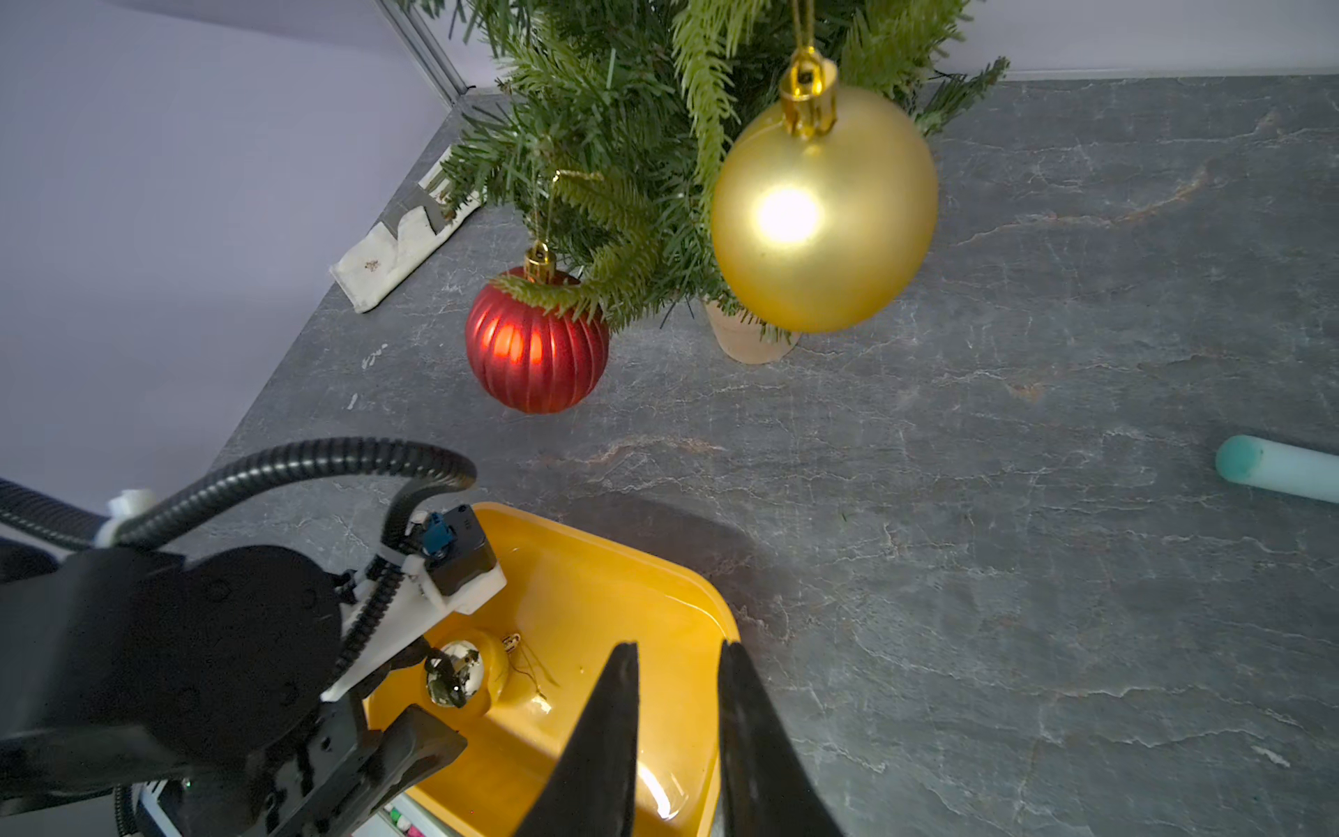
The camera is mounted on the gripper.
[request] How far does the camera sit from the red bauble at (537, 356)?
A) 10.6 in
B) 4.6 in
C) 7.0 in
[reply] C
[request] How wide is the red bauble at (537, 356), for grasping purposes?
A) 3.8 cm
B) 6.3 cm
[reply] A
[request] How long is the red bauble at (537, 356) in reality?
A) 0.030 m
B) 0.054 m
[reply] B
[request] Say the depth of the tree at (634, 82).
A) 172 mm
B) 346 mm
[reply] A
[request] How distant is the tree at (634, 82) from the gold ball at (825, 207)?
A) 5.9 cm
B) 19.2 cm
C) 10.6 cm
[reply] C
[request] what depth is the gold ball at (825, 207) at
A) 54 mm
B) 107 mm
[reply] B
